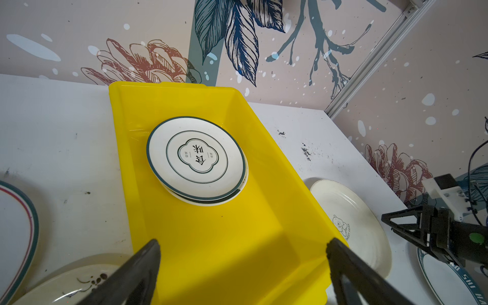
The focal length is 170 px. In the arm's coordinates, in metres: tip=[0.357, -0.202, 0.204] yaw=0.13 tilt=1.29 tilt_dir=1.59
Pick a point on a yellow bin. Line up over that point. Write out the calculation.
Yellow bin: at (243, 250)
Where the gripper would land: (188, 300)
Gap right in the picture ≈ 0.073 m
Gap up in the picture ≈ 0.060 m
Picture right, in the arm's axes = (cos(yaw), sin(yaw)) = (cos(0.13), sin(0.13)) = (0.992, 0.130)
Picture up, in the arm's axes = (-sin(yaw), cos(yaw)) = (-0.130, 0.992)
Move = gap right * picture right + gap up * picture up = 0.073 * (0.992, 0.130) + 0.060 * (-0.130, 0.992) = (0.065, 0.069) m
Target = tip + move = (0.357, -0.202) + (0.065, 0.069) = (0.422, -0.133) m
Length of the move = sqrt(0.065^2 + 0.069^2) = 0.095 m
Lined up before the move (within 0.02 m)? 0.095 >= 0.02, so no
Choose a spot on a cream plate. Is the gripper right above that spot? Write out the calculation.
Cream plate: at (195, 156)
Where the gripper would land: (188, 300)
Gap right in the picture ≈ -0.033 m (measured in the arm's xy plane; from this camera angle, the point appears right of the landing spot)
Gap up in the picture ≈ 0.188 m
Picture right, in the arm's axes = (cos(yaw), sin(yaw)) = (cos(0.13), sin(0.13)) = (0.992, 0.130)
Picture up, in the arm's axes = (-sin(yaw), cos(yaw)) = (-0.130, 0.992)
Move = gap right * picture right + gap up * picture up = -0.033 * (0.992, 0.130) + 0.188 * (-0.130, 0.992) = (-0.057, 0.182) m
Target = tip + move = (0.357, -0.202) + (-0.057, 0.182) = (0.300, -0.020) m
Length of the move = sqrt((-0.057)^2 + 0.182^2) = 0.191 m
Lined up (within 0.02 m)? 0.191 >= 0.02, so no
